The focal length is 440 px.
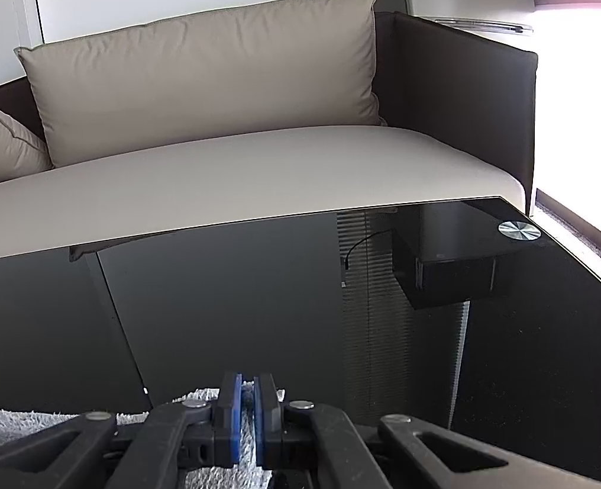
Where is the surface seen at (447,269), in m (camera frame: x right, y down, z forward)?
(0.110, 0.017, 0.317)

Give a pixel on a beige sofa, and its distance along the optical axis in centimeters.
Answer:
[252, 168], 86.3 centimeters

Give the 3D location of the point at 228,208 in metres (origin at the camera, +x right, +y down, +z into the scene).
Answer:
(-0.113, -0.057, 0.684)

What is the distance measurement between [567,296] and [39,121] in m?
1.443

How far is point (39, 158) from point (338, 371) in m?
1.311

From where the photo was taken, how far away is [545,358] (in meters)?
0.221

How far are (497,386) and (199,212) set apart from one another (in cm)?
55.4

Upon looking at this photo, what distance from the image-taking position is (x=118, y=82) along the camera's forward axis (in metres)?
1.064

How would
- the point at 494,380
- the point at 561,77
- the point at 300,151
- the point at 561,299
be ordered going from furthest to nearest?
1. the point at 561,77
2. the point at 300,151
3. the point at 561,299
4. the point at 494,380

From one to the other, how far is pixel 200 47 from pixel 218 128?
225 mm

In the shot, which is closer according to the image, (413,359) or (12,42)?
(413,359)

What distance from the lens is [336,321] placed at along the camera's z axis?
0.899 feet

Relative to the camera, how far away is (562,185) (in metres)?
1.405

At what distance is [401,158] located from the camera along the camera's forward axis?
859 millimetres

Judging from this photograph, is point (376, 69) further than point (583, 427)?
Yes

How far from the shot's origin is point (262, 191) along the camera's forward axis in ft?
2.435

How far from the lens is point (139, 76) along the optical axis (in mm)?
1060

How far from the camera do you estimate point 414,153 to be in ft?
2.908
